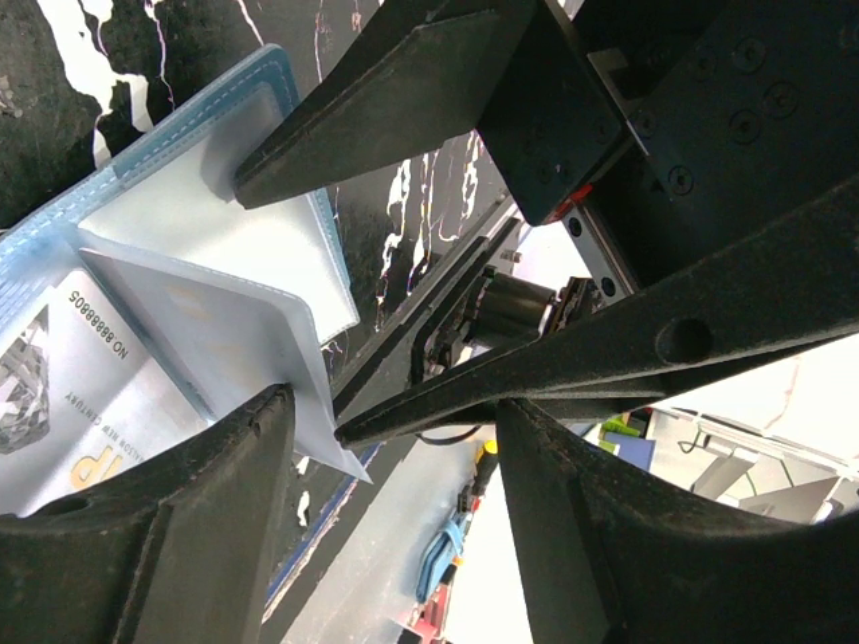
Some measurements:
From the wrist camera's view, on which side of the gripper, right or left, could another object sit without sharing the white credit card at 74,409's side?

Right

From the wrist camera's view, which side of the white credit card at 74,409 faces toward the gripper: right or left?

Right

